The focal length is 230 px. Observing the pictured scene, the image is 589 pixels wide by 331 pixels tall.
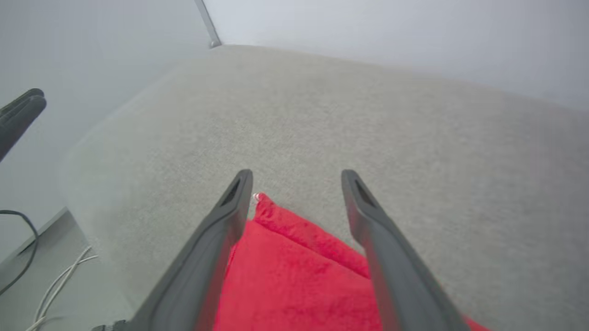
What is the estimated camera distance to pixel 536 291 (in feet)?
0.534

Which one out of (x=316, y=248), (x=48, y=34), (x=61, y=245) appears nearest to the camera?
(x=316, y=248)

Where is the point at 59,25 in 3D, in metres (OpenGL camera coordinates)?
(-0.618, 0.363, -0.554)

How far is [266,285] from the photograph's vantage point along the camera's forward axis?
0.191 meters

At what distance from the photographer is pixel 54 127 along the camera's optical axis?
622mm

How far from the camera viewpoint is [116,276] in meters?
0.258

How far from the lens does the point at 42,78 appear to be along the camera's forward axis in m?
0.568

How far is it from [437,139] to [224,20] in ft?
2.946

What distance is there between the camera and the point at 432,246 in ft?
0.648

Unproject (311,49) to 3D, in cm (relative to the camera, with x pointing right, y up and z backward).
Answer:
(5.6, 35.6, -70.4)

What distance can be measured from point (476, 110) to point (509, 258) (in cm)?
19.9

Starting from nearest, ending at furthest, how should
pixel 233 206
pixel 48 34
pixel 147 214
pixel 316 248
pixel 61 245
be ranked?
pixel 233 206 → pixel 316 248 → pixel 147 214 → pixel 48 34 → pixel 61 245

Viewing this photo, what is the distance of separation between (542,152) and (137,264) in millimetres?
479

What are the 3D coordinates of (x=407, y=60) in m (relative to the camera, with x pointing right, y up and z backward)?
(0.283, 0.253, -0.552)

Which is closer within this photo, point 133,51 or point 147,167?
point 147,167

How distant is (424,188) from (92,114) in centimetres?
90.5

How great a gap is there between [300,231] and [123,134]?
39.6 cm

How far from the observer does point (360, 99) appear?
34.5cm

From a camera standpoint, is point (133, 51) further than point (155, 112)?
Yes

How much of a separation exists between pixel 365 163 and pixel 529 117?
22.5cm

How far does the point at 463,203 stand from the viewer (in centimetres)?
21.6

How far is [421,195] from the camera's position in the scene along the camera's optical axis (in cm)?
22.8

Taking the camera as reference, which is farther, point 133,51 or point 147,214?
point 133,51
